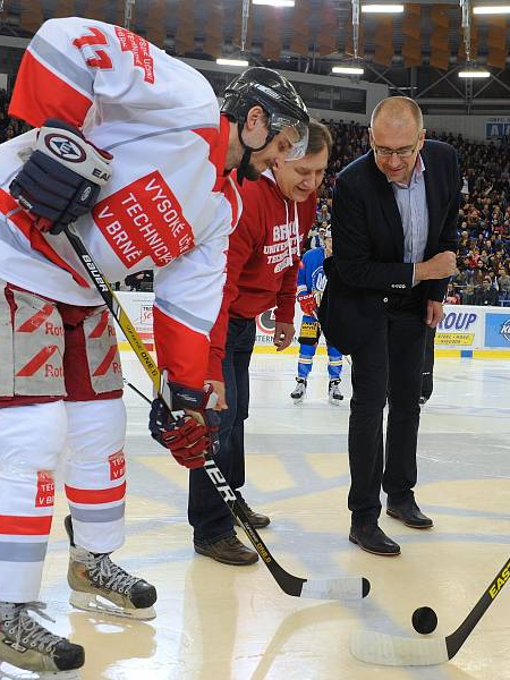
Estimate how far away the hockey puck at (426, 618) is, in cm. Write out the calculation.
Opposite edges: (424, 606), (424, 635)
Real size ≈ 6.9 cm
Apparent size = 635 − 606 = 29 px
Focal length ≈ 820 px
Depth = focal length × real size ÷ apparent size = 820 × 6.9 ÷ 29 = 195.1 cm
